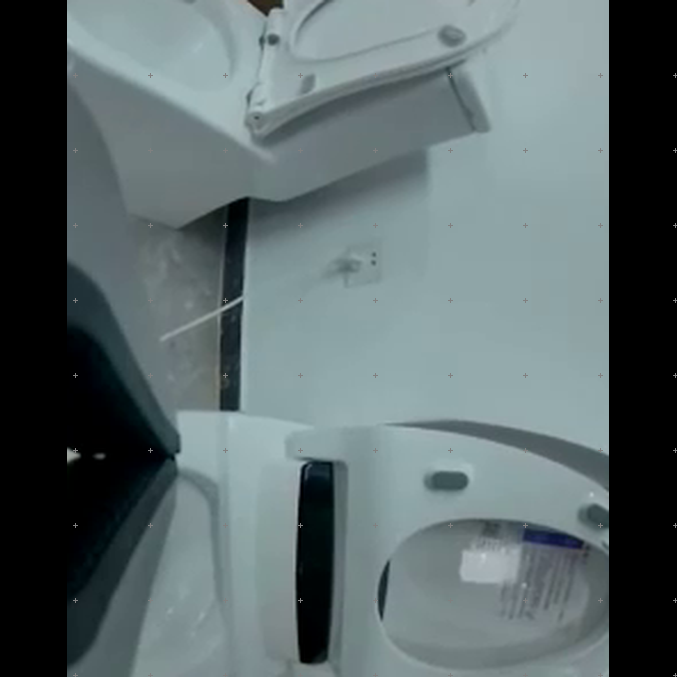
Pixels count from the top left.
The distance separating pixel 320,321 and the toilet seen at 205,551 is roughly 19.4 in.
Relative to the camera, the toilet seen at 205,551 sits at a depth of 18.1 in.
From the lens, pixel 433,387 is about 22.2 in away.
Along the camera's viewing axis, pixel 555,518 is 11.6 in out.
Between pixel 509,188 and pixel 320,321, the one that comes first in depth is pixel 509,188.
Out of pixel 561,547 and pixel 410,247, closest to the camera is pixel 561,547.
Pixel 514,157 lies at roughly 22.3 in from the camera.
